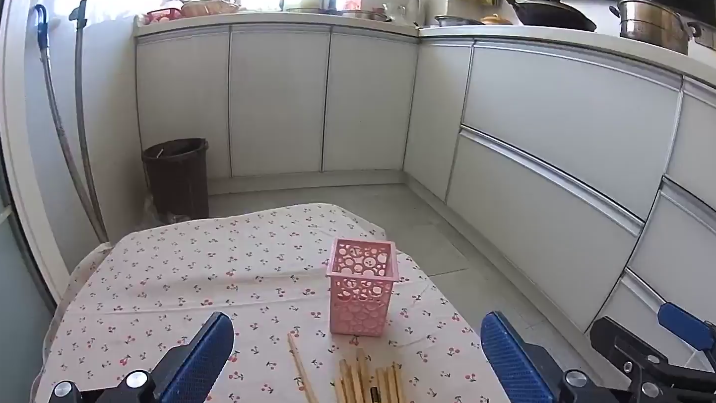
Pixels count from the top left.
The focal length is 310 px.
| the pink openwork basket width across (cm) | 6.7 |
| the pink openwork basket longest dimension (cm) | 11.9 |
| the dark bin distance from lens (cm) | 85.5 |
